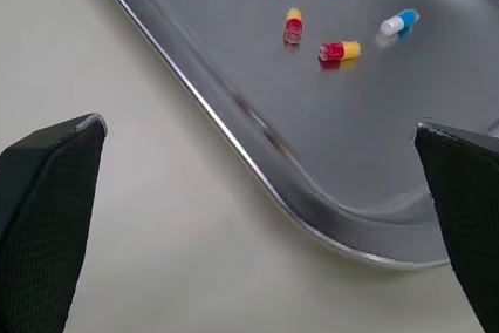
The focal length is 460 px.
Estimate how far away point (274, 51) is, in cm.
21.6
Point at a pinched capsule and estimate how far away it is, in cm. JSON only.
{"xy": [344, 49], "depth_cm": 20.8}
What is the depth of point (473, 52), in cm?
22.3
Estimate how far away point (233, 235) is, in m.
0.160
